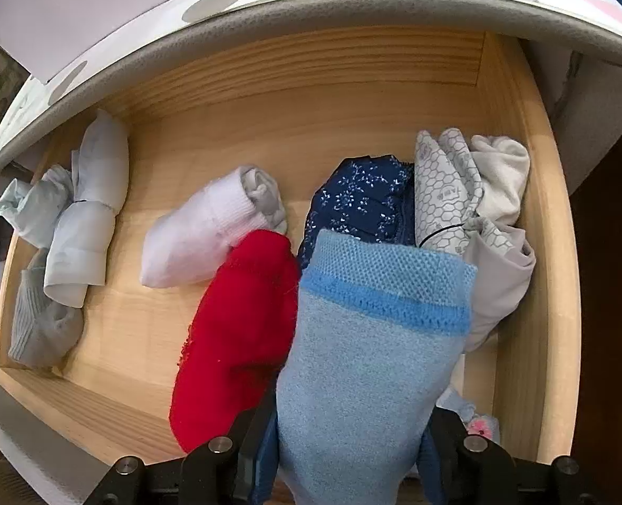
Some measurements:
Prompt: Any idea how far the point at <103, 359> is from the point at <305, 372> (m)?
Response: Straight line: 0.250 m.

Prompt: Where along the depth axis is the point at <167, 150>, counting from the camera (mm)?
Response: The depth is 288 mm.

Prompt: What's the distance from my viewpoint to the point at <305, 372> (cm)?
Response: It's about 7.7 cm away.

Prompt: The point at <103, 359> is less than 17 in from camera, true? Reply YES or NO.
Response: YES

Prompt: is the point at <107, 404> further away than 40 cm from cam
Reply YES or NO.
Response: NO

